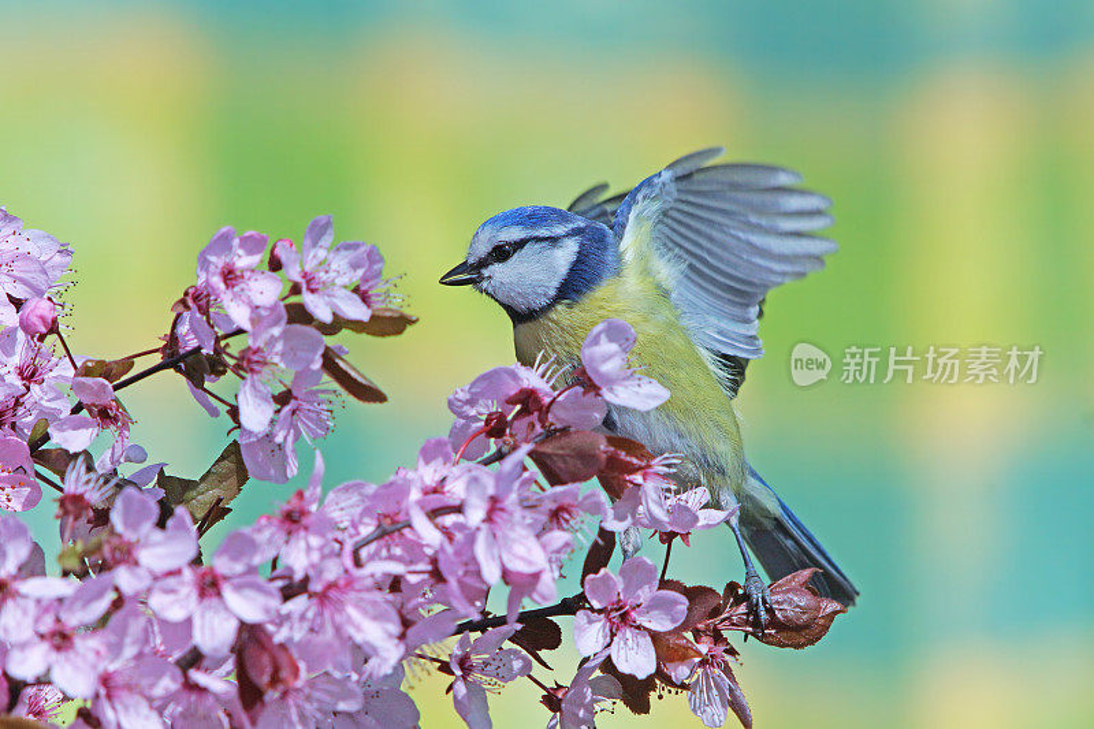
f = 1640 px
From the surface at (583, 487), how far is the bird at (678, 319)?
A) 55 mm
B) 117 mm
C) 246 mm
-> B)
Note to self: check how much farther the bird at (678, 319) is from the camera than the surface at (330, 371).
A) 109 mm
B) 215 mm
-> A)
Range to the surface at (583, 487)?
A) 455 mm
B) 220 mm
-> B)
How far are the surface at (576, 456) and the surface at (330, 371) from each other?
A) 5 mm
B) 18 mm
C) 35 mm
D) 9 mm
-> C)
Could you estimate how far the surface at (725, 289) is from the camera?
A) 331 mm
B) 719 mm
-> A)
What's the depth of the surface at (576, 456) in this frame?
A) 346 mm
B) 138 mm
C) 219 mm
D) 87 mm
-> C)
